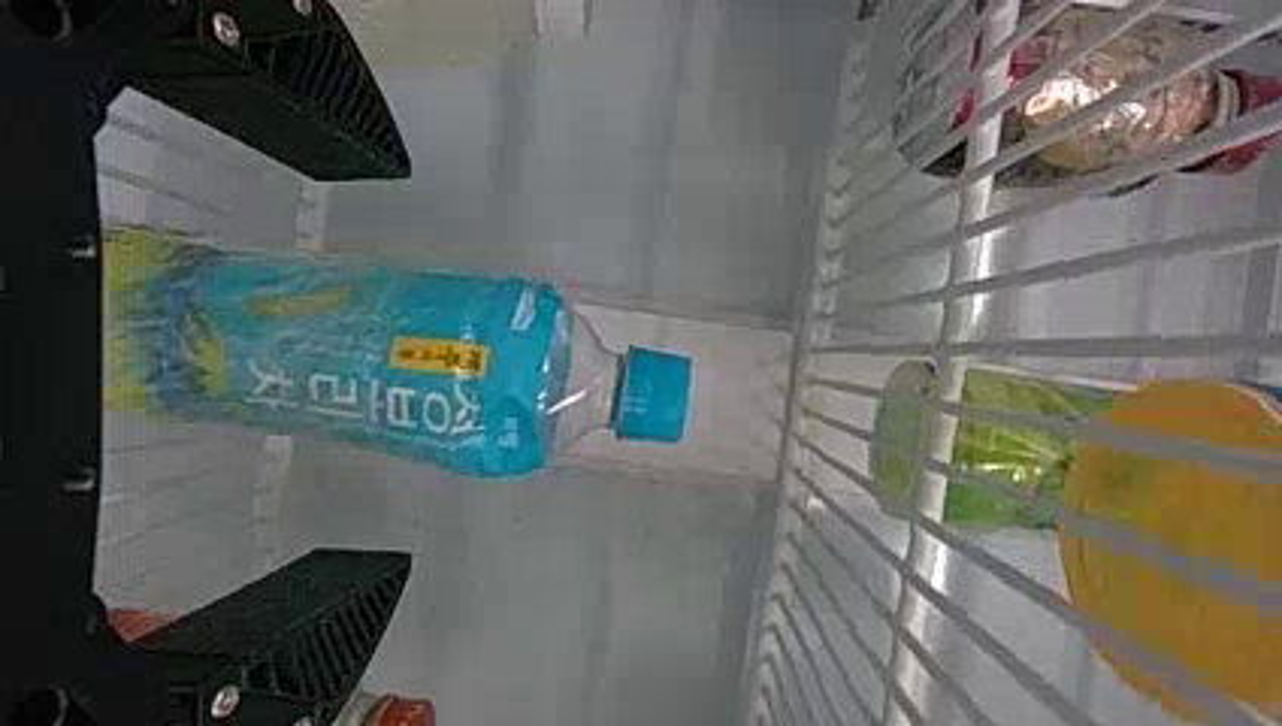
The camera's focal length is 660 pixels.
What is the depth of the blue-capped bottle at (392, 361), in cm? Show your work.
True span: about 5.6 cm
Edge pixels: (381, 449), (404, 272)
Apparent span = sqrt((404 - 381)^2 + (449 - 272)^2) = 178 px
Depth = focal length * true span / apparent span = 660 * 5.6 / 178 = 20.8 cm
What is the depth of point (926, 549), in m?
0.194
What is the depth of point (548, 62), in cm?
37.0
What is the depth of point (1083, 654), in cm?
38.7
